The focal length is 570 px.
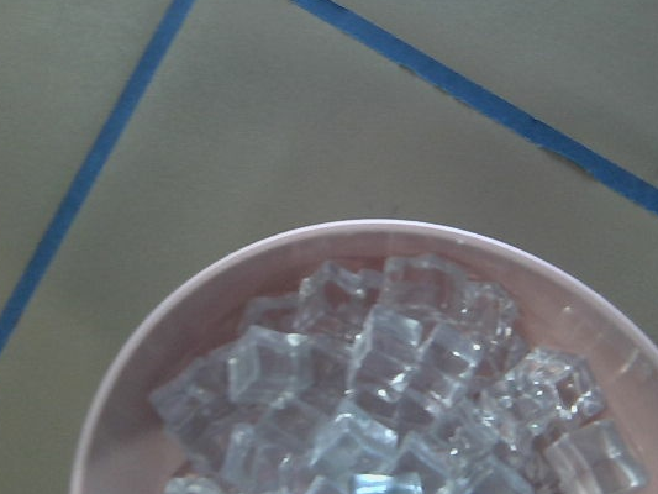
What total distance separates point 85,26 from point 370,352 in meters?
0.22

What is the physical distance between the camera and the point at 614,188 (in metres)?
0.25

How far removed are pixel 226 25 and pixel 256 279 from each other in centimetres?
13.8

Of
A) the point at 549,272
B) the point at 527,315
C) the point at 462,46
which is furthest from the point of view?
the point at 462,46

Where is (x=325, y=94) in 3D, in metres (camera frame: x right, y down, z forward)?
(-0.002, -0.072, 0.266)

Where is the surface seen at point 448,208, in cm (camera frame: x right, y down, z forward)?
(5.5, -1.8, 26.0)

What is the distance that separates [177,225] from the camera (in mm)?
282

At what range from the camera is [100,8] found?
28.2 cm

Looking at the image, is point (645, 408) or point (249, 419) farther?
point (249, 419)

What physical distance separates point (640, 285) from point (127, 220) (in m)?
0.24

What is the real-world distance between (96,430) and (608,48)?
25.2cm

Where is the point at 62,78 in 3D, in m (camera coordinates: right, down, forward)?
(-0.134, -0.085, 0.287)

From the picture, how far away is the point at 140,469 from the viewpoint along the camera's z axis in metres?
0.22

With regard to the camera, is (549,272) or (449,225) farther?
(449,225)

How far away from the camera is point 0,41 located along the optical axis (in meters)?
0.29

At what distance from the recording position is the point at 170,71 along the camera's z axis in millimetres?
278

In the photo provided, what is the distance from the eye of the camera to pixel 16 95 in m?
0.29

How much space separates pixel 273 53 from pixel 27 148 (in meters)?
0.14

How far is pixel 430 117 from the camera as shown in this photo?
0.26 metres

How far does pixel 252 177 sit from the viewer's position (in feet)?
0.90

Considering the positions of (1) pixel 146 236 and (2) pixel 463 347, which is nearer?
(2) pixel 463 347

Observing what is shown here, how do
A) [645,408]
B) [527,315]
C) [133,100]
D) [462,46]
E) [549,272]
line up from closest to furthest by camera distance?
[549,272], [645,408], [527,315], [462,46], [133,100]

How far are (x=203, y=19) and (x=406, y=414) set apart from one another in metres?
0.20
